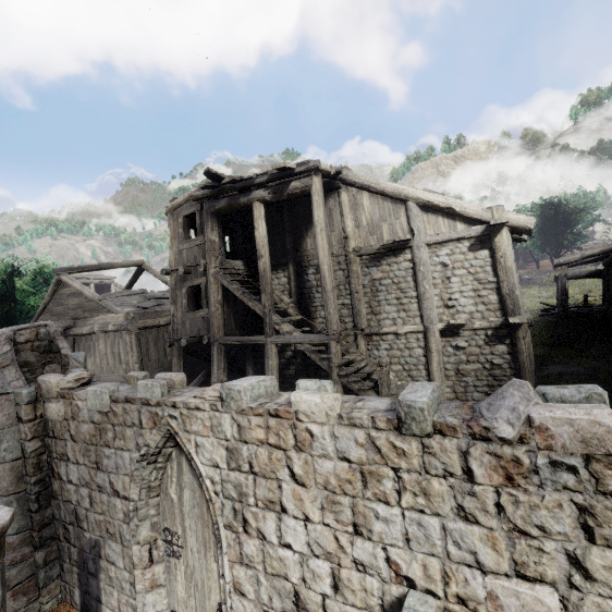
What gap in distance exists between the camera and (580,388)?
137 inches

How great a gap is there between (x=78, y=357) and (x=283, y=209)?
28.8 feet

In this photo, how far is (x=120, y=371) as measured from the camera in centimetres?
1669

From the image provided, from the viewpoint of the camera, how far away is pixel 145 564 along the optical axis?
238 inches

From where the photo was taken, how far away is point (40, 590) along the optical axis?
23.6 ft

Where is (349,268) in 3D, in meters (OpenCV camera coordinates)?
(1.58, -1.41, 12.77)

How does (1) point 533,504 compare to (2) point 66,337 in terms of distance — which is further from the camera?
(2) point 66,337

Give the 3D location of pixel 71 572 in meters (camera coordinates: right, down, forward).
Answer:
(-4.67, 5.28, 7.17)

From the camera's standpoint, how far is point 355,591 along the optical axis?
4.18 m

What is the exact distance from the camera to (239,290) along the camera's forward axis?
12.5m

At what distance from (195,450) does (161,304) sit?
14994 mm

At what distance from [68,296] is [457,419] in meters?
20.5

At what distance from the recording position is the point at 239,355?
1978cm

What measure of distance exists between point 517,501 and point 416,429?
40.8 inches

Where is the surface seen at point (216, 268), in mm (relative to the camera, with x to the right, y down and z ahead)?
(-3353, -1428, 12937)

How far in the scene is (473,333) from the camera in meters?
11.0

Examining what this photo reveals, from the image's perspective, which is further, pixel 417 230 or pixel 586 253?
pixel 586 253

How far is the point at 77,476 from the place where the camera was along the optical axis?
6.85 metres

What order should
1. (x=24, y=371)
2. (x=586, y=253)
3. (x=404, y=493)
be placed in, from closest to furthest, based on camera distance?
(x=404, y=493) < (x=24, y=371) < (x=586, y=253)

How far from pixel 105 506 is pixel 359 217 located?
1079 centimetres

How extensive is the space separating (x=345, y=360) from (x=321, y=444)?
22.1 ft

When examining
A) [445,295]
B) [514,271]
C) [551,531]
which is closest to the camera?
[551,531]

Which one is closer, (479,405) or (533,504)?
(533,504)
